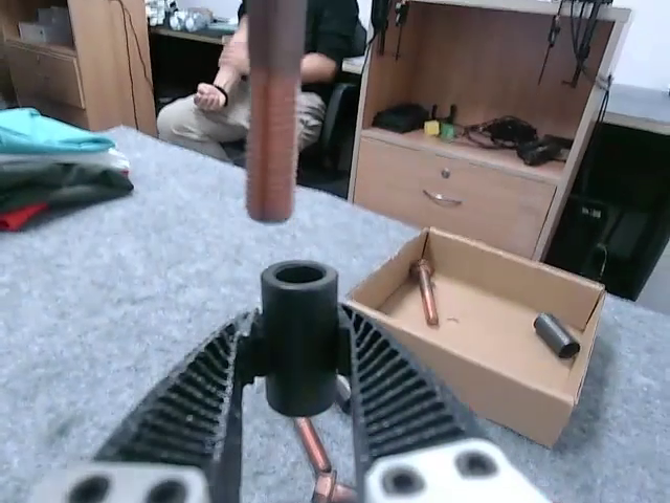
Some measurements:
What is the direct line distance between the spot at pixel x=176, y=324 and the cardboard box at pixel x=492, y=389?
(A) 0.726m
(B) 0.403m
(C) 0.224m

C

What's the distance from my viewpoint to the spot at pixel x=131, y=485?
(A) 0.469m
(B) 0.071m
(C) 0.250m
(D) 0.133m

B

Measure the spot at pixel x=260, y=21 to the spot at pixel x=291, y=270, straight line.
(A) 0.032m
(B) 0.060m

B

